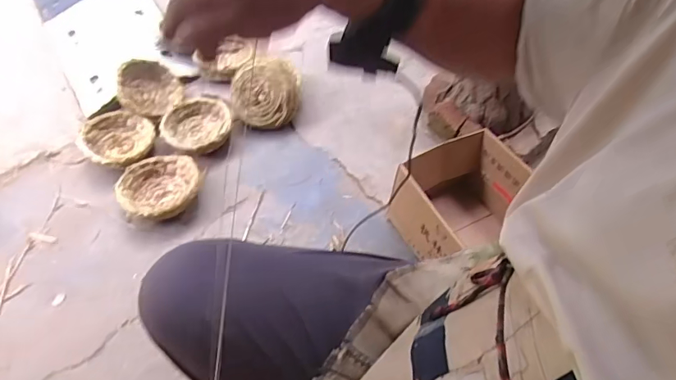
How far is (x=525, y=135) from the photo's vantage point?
3.893 feet

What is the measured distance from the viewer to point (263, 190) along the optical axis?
3.847 ft

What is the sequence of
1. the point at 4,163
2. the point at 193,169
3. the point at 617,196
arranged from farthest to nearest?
the point at 4,163, the point at 193,169, the point at 617,196

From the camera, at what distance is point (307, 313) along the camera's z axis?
1.559 ft

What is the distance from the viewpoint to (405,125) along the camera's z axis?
128.3cm

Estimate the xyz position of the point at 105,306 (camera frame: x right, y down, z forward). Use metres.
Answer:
(-0.473, 0.238, 0.970)

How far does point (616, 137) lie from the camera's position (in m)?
0.322

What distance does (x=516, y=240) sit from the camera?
35.8 centimetres

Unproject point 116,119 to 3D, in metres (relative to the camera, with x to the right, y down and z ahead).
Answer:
(-0.589, -0.186, 1.266)

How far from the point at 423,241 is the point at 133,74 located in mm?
897

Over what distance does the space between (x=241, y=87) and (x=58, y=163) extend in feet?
1.712

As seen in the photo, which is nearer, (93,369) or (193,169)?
(93,369)

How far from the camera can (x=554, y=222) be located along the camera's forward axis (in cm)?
33.6

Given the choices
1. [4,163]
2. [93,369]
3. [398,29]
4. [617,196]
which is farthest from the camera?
[4,163]

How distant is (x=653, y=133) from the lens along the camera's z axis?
0.293m

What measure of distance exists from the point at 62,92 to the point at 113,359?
0.829 meters

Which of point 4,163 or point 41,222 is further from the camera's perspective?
point 4,163

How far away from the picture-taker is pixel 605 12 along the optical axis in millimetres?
358

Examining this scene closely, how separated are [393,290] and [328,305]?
70mm

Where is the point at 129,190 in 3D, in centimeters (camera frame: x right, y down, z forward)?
(-48.4, 0.1, 110.5)

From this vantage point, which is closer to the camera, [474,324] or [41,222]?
[474,324]

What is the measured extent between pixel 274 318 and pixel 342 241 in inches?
24.83

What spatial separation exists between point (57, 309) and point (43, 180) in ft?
1.235
